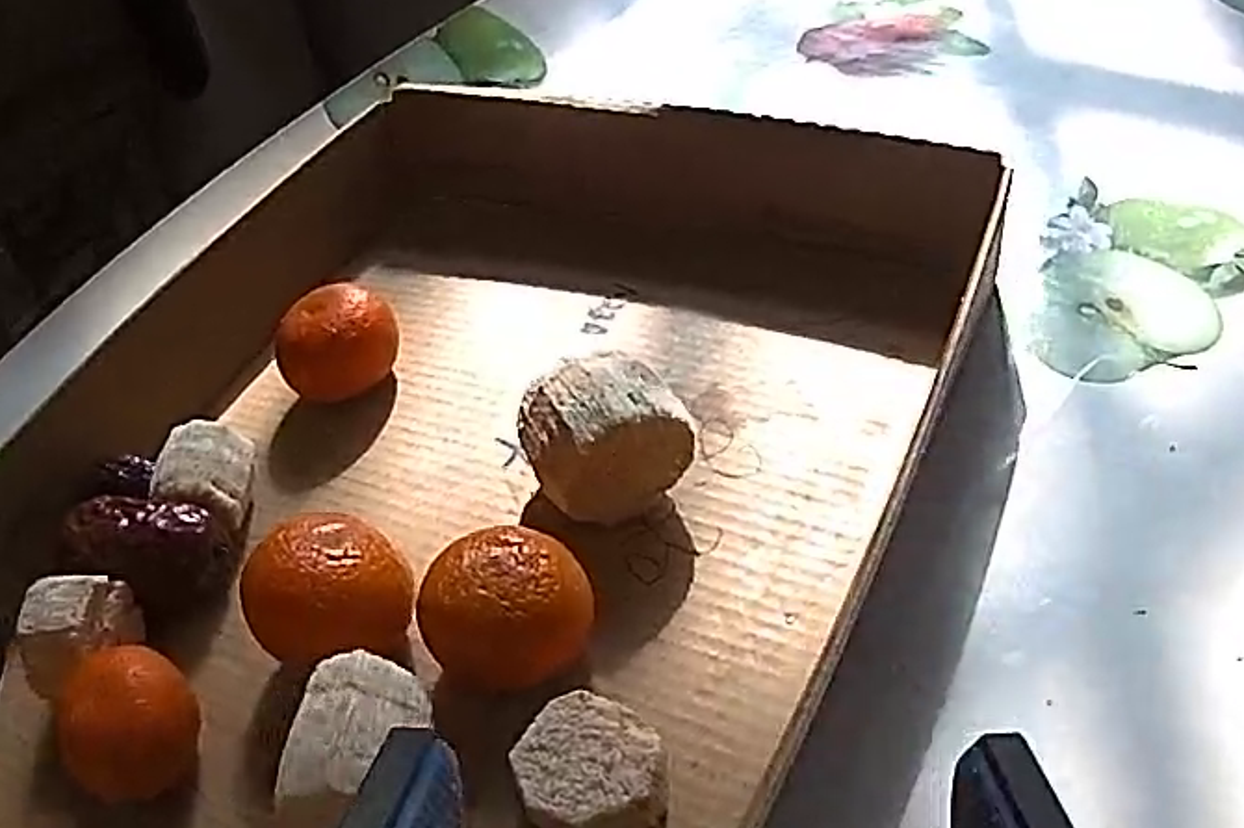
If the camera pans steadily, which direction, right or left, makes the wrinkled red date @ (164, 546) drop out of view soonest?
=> Right
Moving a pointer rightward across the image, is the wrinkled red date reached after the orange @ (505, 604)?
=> No
